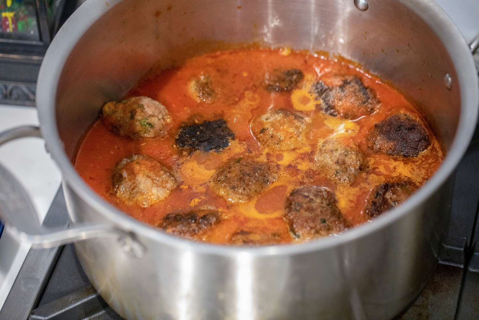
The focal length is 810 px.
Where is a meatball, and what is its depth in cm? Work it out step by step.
Location: (136, 117)
Opposite edges: (101, 115), (171, 120)
Apparent size = sqrt((171 - 101)^2 + (120 - 115)^2) = 70 px
Actual size: about 5.3 cm
Depth = focal length * actual size / apparent size = 810 * 5.3 / 70 = 61.3 cm
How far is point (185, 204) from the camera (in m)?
0.57
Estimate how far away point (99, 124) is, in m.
0.63
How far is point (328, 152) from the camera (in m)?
0.59
